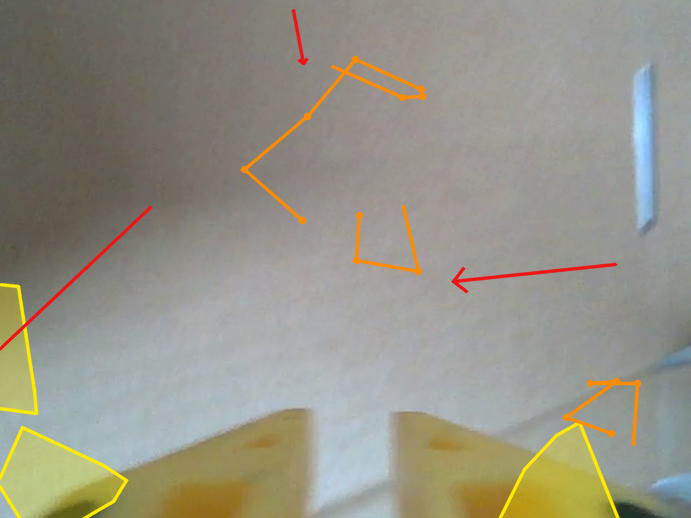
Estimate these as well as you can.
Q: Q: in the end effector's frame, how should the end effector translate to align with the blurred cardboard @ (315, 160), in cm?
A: 0.8 left, then 2.1 up
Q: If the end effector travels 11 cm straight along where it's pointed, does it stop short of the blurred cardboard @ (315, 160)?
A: no
